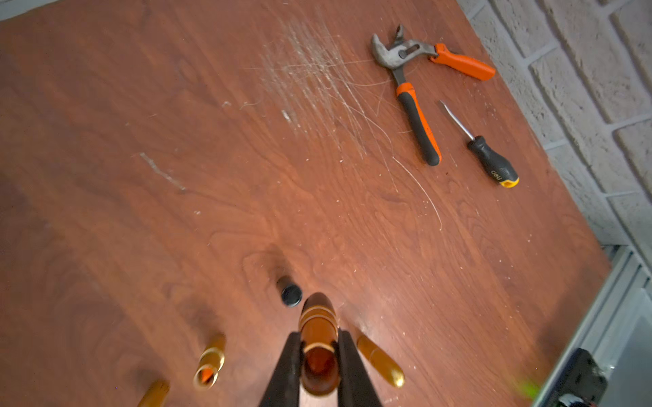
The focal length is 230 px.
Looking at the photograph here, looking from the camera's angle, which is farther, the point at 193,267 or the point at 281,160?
the point at 281,160

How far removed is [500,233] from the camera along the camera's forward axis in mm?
359

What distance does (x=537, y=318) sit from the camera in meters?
0.36

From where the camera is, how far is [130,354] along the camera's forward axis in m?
0.21

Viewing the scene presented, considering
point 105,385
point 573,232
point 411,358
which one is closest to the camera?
point 105,385

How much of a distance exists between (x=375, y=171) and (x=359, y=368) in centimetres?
25.7

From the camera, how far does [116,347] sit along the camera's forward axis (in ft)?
0.69

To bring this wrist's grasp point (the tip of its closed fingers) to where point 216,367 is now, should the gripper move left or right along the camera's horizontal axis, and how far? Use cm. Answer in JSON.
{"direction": "left", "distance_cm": 8.7}

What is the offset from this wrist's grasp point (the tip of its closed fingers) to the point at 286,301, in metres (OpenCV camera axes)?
(-0.032, 0.030, 0.118)

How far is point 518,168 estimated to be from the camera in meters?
0.39

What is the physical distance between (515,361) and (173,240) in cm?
48.8

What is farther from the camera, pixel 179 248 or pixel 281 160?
pixel 281 160

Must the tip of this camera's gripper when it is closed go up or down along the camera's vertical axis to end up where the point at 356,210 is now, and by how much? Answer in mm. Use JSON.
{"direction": "up", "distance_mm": 49}

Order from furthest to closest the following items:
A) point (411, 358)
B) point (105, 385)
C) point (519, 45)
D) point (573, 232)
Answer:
1. point (573, 232)
2. point (519, 45)
3. point (411, 358)
4. point (105, 385)

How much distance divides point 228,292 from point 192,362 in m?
0.07

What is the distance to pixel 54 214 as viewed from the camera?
0.680 ft

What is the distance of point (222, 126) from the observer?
0.831ft

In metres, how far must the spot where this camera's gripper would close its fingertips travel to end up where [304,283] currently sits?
0.17

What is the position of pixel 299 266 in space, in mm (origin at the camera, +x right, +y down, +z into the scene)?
(-25, 62, 263)

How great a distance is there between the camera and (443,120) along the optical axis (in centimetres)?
34.7

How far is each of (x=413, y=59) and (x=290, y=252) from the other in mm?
315

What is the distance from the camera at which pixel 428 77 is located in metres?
0.34

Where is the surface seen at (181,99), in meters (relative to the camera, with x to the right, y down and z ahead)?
(-0.149, -0.111, 0.244)

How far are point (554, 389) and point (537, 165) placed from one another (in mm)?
335

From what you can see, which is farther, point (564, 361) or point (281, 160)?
point (564, 361)

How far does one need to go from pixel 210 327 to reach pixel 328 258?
0.14 meters

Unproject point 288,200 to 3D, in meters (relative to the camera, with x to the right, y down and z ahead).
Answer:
(-0.038, -0.010, 0.266)
